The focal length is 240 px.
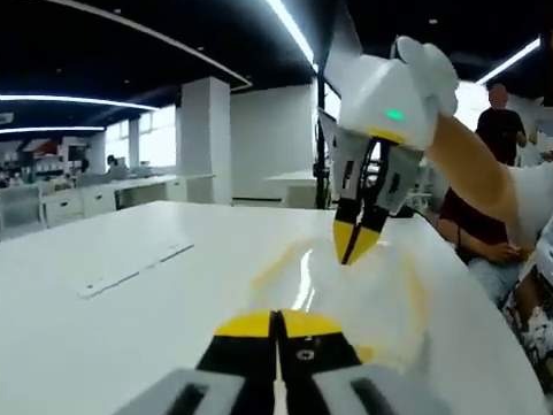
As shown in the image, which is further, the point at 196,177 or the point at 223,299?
the point at 196,177

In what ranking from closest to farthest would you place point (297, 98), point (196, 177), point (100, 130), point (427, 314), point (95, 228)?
1. point (427, 314)
2. point (95, 228)
3. point (196, 177)
4. point (297, 98)
5. point (100, 130)

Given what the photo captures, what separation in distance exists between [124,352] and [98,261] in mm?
305

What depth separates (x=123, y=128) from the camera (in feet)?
17.39

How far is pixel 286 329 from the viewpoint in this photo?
3.41 inches

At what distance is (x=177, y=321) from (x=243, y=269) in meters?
0.17

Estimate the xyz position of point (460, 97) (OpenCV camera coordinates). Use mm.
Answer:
(3817, -2213, 3530)

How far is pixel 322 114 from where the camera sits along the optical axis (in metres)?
0.98

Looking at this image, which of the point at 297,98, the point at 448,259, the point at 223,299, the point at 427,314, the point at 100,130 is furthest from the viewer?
the point at 100,130

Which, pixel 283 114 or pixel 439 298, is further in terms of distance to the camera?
pixel 283 114

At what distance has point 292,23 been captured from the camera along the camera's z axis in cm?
223.7

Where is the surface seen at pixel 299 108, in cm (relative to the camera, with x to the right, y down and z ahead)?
(46.8, -198.4, 458.7)

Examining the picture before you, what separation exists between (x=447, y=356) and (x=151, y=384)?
28.7 cm

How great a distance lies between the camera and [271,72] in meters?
4.17

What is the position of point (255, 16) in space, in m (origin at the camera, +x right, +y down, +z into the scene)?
(-0.253, -2.375, 2.333)

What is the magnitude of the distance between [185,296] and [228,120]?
4.68 metres

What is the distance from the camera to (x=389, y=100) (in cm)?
13.5

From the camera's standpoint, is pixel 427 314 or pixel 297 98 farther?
pixel 297 98

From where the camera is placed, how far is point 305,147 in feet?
15.27

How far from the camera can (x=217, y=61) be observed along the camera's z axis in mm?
3420

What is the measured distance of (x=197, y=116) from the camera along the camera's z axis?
4083 millimetres

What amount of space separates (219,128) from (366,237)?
14.609 ft

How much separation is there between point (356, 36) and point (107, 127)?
6.87 meters
